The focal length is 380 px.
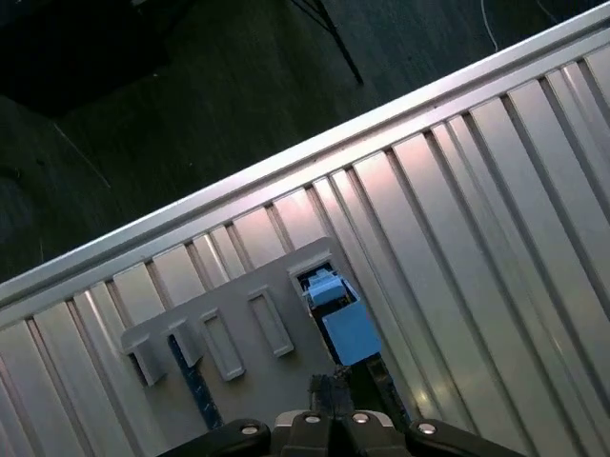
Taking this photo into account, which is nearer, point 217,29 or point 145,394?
point 145,394

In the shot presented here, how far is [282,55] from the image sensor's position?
118.0cm

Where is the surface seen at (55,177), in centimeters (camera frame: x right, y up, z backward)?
(-77.4, 17.1, -115.9)

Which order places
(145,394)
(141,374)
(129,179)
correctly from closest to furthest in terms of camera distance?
(141,374) → (145,394) → (129,179)

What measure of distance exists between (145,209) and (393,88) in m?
0.860

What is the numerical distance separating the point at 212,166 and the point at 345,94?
0.471m

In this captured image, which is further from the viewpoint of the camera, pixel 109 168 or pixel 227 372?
pixel 109 168

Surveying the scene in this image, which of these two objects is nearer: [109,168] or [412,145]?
[412,145]

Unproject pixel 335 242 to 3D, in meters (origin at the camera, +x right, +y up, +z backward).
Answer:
(0.027, -0.008, -0.334)

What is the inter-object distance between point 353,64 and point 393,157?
92.5 cm

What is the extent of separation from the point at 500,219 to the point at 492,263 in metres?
0.040

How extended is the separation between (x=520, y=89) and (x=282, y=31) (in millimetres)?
1016

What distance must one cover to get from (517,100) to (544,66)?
4.1cm

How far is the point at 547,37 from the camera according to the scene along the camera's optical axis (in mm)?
345

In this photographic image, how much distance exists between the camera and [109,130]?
116.2 centimetres

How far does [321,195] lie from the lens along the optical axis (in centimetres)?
33.9

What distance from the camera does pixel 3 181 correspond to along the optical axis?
1.161 meters

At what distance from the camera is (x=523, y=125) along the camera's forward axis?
34.2 centimetres

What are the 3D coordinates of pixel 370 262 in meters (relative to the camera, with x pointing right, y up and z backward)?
(0.058, -0.026, -0.338)

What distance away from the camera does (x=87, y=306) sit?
0.332 meters

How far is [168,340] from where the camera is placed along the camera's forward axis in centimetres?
29.9

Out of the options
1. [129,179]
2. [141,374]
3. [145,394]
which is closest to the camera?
[141,374]

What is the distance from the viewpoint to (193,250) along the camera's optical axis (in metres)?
0.340
